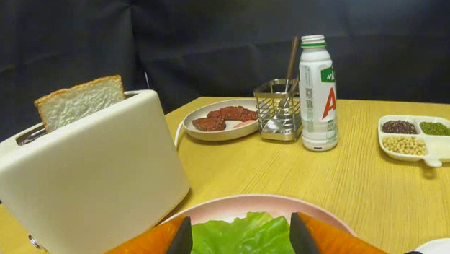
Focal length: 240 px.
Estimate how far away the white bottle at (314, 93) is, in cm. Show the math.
Real size ≈ 5.7 cm
Edges: (298, 94), (336, 92)
Size in the image = √((336 - 298)² + (94 - 92)²) = 38 px
Distance = focal length × real size / size in the image = 240 × 5.7 / 38 = 36.0 cm
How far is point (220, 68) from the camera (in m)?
0.829
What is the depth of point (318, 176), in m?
0.307
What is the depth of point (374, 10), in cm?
50.3
